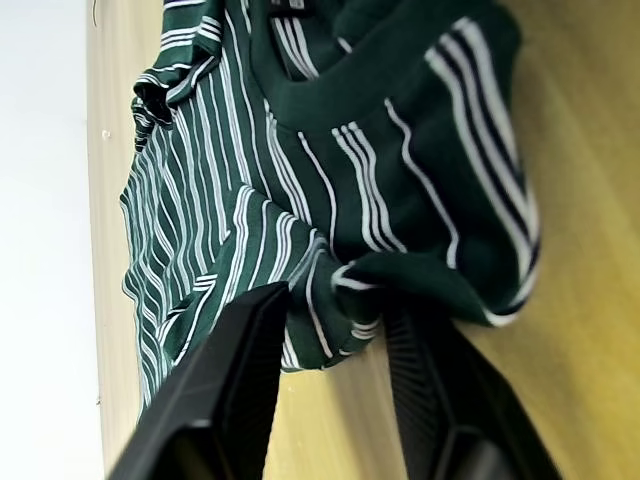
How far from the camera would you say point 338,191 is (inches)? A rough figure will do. ~4 inches.
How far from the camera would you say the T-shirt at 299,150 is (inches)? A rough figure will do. ~4 inches.
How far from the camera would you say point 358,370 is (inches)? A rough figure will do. ~4 inches.
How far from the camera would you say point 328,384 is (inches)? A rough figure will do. ~5 inches.
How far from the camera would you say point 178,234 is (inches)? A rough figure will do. ~9 inches.
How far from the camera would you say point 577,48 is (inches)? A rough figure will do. ~3 inches.
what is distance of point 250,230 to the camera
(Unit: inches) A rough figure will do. ~5 inches.
